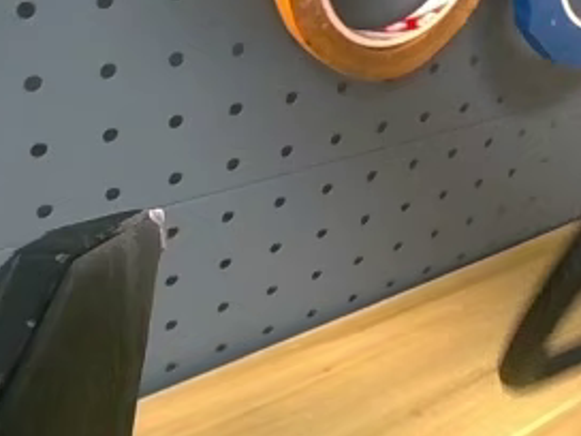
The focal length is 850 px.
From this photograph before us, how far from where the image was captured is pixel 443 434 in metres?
0.364

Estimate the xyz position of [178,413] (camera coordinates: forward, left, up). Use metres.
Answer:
(0.365, 0.046, -0.082)

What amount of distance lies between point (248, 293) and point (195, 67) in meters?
0.119

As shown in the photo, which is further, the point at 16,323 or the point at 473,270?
the point at 473,270

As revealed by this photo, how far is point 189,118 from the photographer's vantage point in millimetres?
308

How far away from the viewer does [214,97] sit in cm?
30.9

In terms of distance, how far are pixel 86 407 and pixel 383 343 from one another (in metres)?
0.332

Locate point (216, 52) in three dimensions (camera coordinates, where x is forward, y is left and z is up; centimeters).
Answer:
(29.8, 2.6, 5.8)

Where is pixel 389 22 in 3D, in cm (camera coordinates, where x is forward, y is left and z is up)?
(32.8, -3.9, 7.7)

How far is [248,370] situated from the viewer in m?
0.386

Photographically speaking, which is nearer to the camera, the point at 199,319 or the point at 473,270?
the point at 199,319

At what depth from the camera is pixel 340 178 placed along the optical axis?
367 mm

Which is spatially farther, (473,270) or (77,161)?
(473,270)

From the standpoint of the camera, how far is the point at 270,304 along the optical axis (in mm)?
390

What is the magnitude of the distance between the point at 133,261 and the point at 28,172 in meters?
0.203

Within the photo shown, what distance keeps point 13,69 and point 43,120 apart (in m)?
0.021

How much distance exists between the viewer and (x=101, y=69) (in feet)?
0.919

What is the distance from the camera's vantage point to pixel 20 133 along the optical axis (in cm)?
27.9

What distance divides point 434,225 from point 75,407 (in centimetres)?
35.5

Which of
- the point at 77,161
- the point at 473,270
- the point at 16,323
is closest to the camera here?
the point at 16,323

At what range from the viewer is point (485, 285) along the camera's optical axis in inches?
17.42

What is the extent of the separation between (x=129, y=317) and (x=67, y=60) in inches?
7.64

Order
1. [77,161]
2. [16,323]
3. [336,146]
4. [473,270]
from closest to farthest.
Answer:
1. [16,323]
2. [77,161]
3. [336,146]
4. [473,270]
